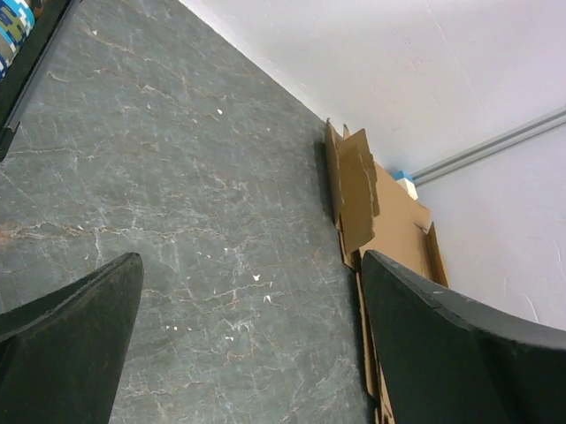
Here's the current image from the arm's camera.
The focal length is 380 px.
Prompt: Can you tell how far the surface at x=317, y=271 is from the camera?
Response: The depth is 49.1 centimeters.

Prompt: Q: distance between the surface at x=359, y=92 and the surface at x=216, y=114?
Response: Just about 36.5 centimeters.

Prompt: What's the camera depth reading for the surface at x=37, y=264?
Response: It's about 22.2 centimeters away.

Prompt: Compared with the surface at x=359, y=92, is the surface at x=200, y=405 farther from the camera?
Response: no

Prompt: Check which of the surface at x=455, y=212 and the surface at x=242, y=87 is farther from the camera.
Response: It's the surface at x=455, y=212.

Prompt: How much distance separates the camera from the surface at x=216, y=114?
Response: Maybe 44.4 centimeters.

